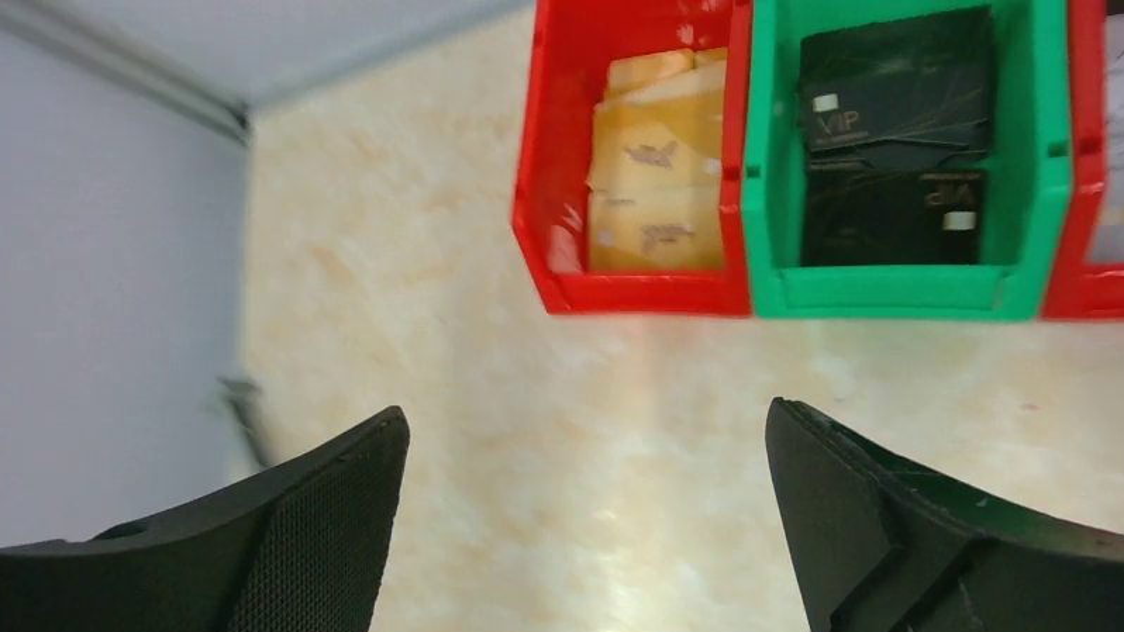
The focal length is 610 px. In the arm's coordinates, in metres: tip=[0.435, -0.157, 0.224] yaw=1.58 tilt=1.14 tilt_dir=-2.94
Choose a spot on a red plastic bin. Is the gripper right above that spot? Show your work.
Red plastic bin: at (592, 31)
Going straight down, the gripper lands at: (739, 453)
Error right in the image ≈ -0.062 m
Error up in the image ≈ 0.241 m
Image right, in the arm's axes = (cos(yaw), sin(yaw)) = (cos(1.58), sin(1.58)) = (-0.009, 1.000)
Image up, in the arm's axes = (-sin(yaw), cos(yaw)) = (-1.000, -0.009)
Move = error right * image right + error up * image up = -0.062 * (-0.009, 1.000) + 0.241 * (-1.000, -0.009) = (-0.240, -0.064) m
Goal = tip + move = (0.435, -0.157) + (-0.240, -0.064) = (0.195, -0.221) m
Distance to move = sqrt((-0.240)^2 + (-0.064)^2) = 0.248 m
Lined up (within 0.02 m)? 0.248 >= 0.02, so no
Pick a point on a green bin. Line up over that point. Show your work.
Green bin: at (995, 289)
Going straight down, the gripper lands at: (739, 453)
Error right in the image ≈ 0.121 m
Error up in the image ≈ 0.065 m
Image right, in the arm's axes = (cos(yaw), sin(yaw)) = (cos(1.58), sin(1.58)) = (-0.009, 1.000)
Image up, in the arm's axes = (-sin(yaw), cos(yaw)) = (-1.000, -0.009)
Move = error right * image right + error up * image up = 0.121 * (-0.009, 1.000) + 0.065 * (-1.000, -0.009) = (-0.066, 0.120) m
Goal = tip + move = (0.435, -0.157) + (-0.066, 0.120) = (0.369, -0.037) m
Distance to move = sqrt((-0.066)^2 + 0.120^2) = 0.137 m
Already lined up (within 0.02 m)? 0.137 >= 0.02, so no
